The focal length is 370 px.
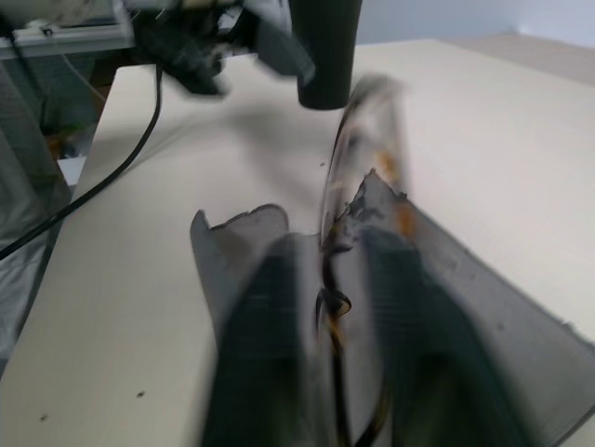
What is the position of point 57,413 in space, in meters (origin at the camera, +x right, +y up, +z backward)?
(-0.094, -0.075, -0.144)

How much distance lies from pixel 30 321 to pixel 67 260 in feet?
0.15

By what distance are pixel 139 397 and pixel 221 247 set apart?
0.231 feet

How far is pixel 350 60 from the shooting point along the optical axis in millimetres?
382

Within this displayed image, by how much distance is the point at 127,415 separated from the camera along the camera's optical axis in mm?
141

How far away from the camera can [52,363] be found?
0.16 metres

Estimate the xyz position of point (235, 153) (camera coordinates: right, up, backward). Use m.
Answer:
(-0.050, 0.061, -0.315)

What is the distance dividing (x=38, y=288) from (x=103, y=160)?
14.8 centimetres

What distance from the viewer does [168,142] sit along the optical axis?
0.34 metres

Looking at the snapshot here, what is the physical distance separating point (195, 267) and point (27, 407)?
3.63 inches

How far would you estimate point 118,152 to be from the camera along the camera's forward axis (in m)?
0.33

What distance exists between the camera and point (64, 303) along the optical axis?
0.19 metres

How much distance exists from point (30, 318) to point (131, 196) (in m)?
0.11

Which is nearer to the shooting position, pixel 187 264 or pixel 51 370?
pixel 51 370

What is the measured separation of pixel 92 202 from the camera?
0.27 metres

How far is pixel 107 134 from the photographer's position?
0.36 meters

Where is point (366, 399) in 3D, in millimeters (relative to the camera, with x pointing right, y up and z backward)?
(18, -44, -92)

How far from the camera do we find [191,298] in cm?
18.7

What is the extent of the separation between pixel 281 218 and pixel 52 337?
134mm
